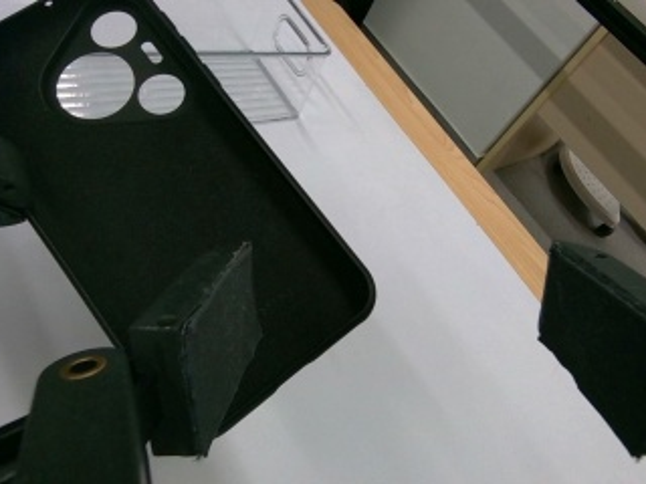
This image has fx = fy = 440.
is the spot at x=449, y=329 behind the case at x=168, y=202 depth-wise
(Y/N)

Y.

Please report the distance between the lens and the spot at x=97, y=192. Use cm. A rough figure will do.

It's roughly 16 centimetres from the lens.

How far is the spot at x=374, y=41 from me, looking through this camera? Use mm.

The depth is 1721 millimetres.

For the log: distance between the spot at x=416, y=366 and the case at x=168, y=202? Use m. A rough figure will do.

About 0.22 metres.

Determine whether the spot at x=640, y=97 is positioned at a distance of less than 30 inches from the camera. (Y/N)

N.

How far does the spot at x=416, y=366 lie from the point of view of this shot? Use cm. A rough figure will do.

Looks like 31 centimetres.

